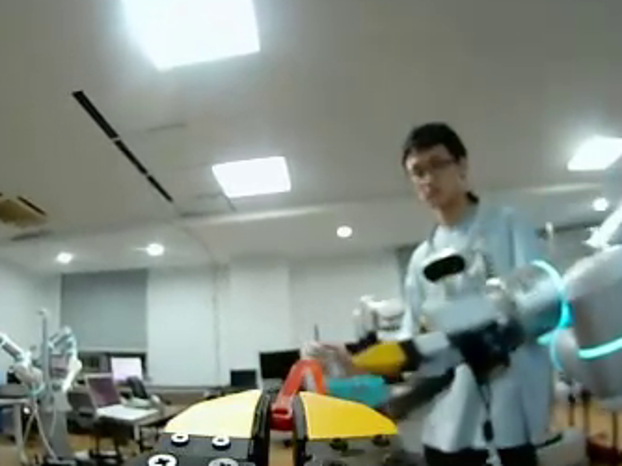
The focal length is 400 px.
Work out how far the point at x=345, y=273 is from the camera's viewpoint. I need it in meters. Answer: About 5.137 meters from the camera.
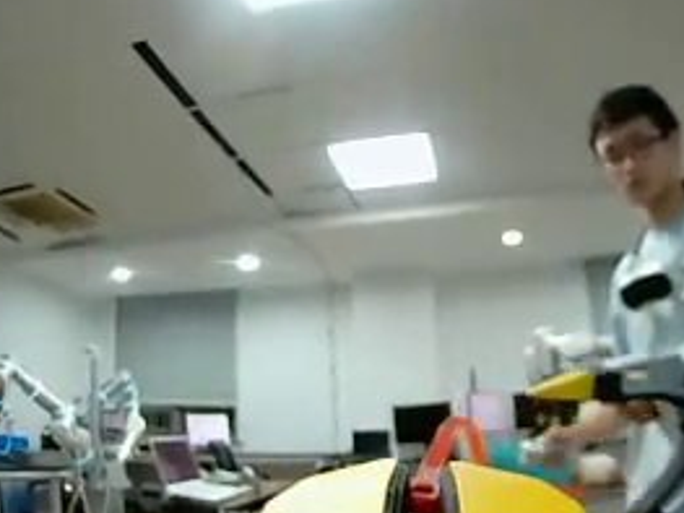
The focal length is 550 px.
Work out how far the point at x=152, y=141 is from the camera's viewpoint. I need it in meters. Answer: About 3.061 meters from the camera.
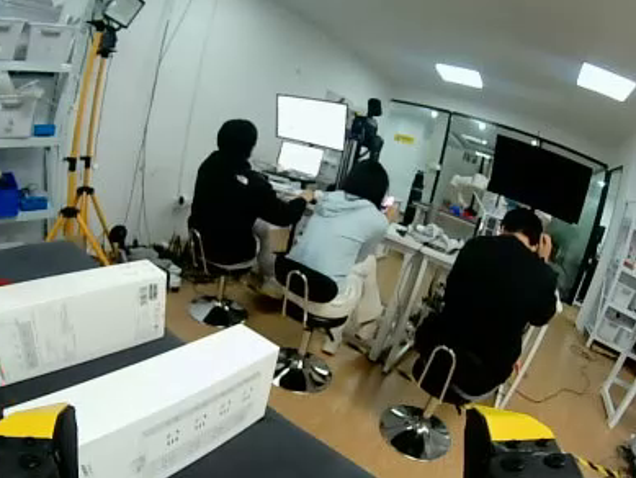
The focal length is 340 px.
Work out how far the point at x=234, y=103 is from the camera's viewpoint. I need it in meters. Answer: About 3.105 meters from the camera.
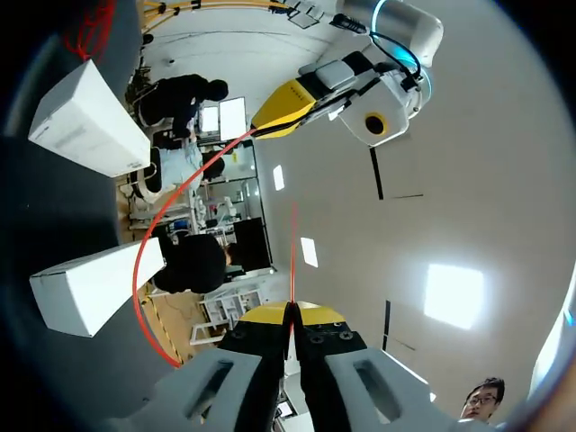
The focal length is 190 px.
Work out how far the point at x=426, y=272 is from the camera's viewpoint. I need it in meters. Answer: About 1.475 meters from the camera.
